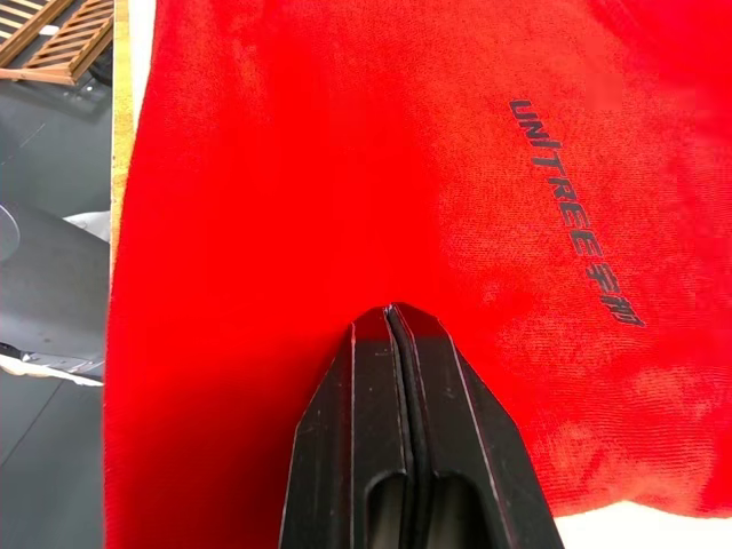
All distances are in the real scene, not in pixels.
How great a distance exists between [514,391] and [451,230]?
4.1 centimetres

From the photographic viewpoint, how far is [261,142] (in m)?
0.117

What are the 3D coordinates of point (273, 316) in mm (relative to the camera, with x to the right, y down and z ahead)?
(-20, 10, 96)

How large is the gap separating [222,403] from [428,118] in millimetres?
92

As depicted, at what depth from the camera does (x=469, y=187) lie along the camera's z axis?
11.7 cm

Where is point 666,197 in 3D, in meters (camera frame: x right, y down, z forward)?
(0.084, -0.021, 0.124)

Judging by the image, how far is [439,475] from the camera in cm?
5.5

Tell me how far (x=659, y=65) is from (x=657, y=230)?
73mm

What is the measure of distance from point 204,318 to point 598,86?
0.455 ft

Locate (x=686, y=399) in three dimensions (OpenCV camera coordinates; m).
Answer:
(0.070, 0.028, 0.096)

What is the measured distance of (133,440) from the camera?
0.267ft

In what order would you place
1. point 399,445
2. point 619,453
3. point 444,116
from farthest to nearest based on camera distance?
point 444,116 > point 619,453 > point 399,445

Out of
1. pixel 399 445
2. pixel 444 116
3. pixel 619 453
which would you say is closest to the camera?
pixel 399 445

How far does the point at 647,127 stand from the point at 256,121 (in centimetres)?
11.8

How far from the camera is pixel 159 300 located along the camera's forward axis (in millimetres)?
93

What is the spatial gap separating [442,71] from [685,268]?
0.088m

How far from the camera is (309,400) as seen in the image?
87 millimetres

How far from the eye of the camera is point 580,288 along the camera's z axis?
0.107 m

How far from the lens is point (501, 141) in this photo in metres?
0.126

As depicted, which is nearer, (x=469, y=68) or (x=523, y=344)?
(x=523, y=344)

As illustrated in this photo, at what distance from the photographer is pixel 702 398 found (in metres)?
0.096

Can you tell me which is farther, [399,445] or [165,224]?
[165,224]

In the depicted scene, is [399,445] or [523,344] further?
[523,344]
